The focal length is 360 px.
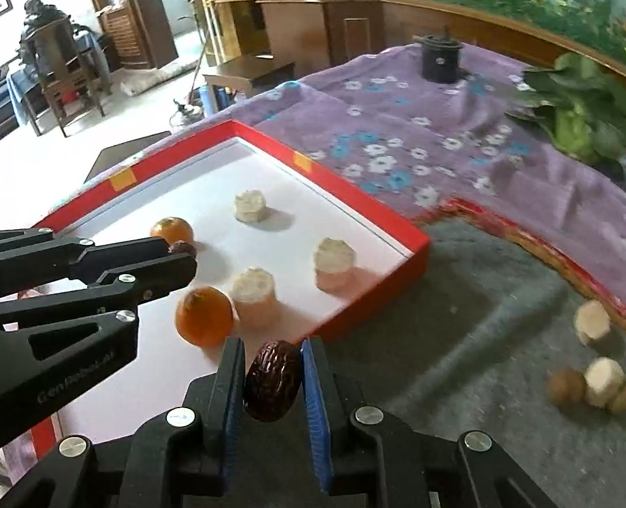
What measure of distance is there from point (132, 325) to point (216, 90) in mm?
1631

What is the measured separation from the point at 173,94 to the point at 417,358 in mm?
2889

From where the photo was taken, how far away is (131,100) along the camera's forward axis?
256.1cm

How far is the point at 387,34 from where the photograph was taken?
127.9 cm

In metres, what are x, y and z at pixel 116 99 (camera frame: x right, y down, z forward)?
(-1.744, -1.438, 2.676)

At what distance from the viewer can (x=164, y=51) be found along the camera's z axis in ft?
9.87

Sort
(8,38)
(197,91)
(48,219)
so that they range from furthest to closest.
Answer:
1. (8,38)
2. (197,91)
3. (48,219)

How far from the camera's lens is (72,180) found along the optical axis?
5.852 feet

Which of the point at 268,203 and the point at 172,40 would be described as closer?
the point at 268,203

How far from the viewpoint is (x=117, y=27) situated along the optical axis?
9.849ft

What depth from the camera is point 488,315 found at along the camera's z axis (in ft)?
0.66

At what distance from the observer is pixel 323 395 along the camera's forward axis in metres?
0.09

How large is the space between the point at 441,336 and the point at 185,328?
0.15 m

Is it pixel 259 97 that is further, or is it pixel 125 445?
pixel 259 97

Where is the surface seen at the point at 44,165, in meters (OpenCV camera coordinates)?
(-1.946, -0.670, 2.012)

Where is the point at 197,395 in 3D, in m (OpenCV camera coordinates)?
(-0.029, 0.037, 0.084)

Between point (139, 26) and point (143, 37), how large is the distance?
13.4cm

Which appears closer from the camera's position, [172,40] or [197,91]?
[197,91]

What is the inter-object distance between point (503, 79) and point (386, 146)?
0.32 meters

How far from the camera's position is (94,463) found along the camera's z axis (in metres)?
0.06

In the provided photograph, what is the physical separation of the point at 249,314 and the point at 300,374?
0.290 feet

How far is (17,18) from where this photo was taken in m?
2.30

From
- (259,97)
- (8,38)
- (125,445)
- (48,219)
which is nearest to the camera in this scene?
(125,445)
